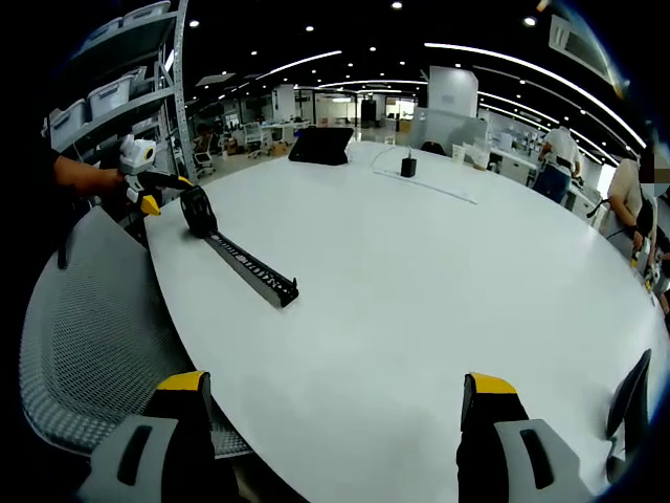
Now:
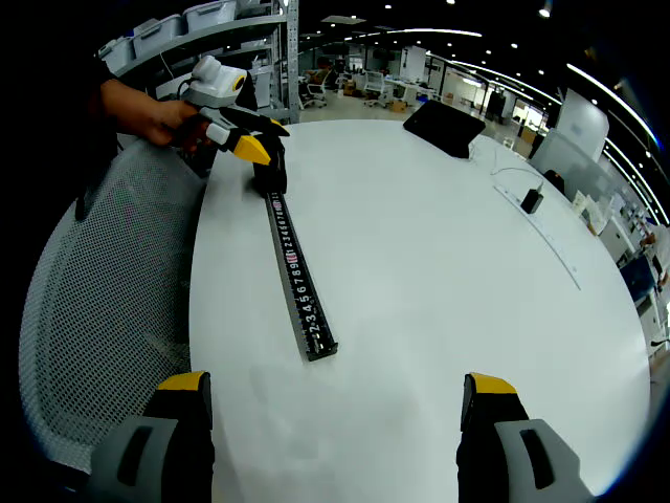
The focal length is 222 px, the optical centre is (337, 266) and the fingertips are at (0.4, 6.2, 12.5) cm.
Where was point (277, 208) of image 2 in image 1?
[216, 238]
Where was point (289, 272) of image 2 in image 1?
[246, 267]
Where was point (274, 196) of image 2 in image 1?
[211, 233]
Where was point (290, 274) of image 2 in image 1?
[247, 267]
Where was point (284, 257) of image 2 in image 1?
[236, 259]
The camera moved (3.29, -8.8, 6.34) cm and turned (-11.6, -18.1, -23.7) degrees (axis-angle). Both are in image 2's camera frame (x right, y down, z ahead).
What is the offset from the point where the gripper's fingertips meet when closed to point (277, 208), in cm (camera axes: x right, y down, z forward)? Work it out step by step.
Match in image 1: (216, 238)
Lens distortion: too large to triangulate
Estimated depth ≈ 27.4 cm
Right of the camera ≈ -7.7 cm
Down from the camera ≈ -7.5 cm
From the fingertips = (right, down, depth) - fingertips = (-7.7, -7.5, 27.4) - (0.4, 6.2, 12.5) = (-8.1, -13.7, 14.9) cm
Between the fingers? no
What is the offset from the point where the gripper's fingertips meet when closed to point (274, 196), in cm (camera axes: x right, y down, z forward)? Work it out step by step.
Match in image 1: (211, 233)
Lens distortion: too large to triangulate
Estimated depth ≈ 29.1 cm
Right of the camera ≈ -8.7 cm
Down from the camera ≈ -9.7 cm
From the fingertips = (right, down, depth) - fingertips = (-8.7, -9.7, 29.1) - (0.4, 6.2, 12.5) = (-9.1, -15.9, 16.6) cm
Between the fingers? no
